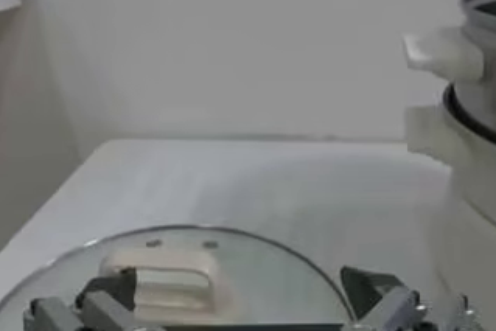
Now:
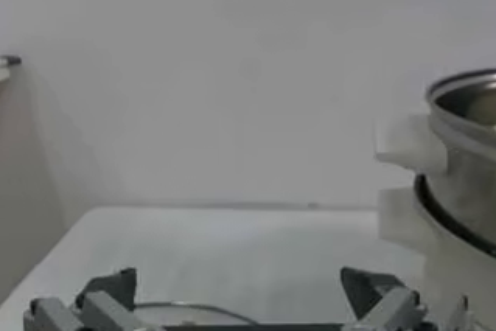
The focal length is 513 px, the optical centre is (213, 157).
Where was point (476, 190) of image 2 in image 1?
out of view
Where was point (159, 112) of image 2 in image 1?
[174, 41]
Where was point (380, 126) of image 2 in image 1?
[410, 37]
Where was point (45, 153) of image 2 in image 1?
[59, 84]
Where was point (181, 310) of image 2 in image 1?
[200, 231]
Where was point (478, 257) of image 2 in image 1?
out of view
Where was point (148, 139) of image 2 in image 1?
[163, 69]
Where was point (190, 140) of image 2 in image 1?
[205, 70]
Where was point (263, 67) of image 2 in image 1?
out of view
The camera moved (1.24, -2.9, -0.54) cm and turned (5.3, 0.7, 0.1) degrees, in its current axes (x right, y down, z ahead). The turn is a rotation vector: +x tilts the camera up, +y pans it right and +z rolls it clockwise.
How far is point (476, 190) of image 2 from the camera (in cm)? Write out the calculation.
In image 1: out of view, so can't triangulate
Estimated depth ≈ 29.6 cm
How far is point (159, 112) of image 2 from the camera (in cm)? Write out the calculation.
In image 1: (174, 41)
Lens distortion: small
Without the rotation = (174, 41) rotated by (-5.3, -0.7, -0.1) degrees = (168, 90)
Parallax in y = 90 - 112 = -22 px
Pixels from centre = 90 - 157 = -67 px
Depth = (focal length × move down - pixels from centre × move ahead) / parallax = (513 × (-2.9) - (-67) × (-0.54)) / (-22) = (-1487.7 - 36.18) / (-22) = -1523.88 / (-22) = 69.3 cm
